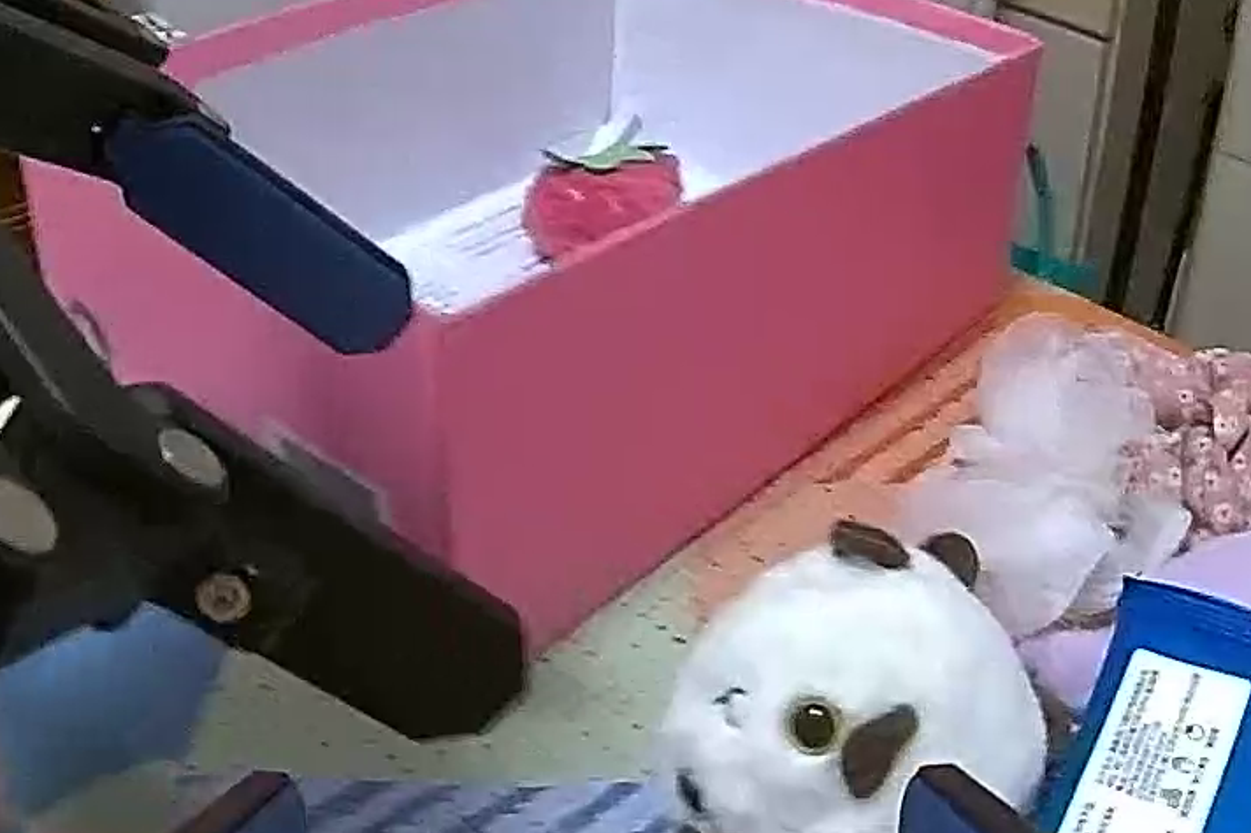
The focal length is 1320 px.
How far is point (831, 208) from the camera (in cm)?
34.9
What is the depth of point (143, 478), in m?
0.105
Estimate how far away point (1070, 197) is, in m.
1.313
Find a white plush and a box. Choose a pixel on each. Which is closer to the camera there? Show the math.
White plush: pixel (865, 630), depth ~ 24.5 cm
Box: pixel (563, 422), depth ~ 29.7 cm
Depths: 24.5 < 29.7
Answer: white plush
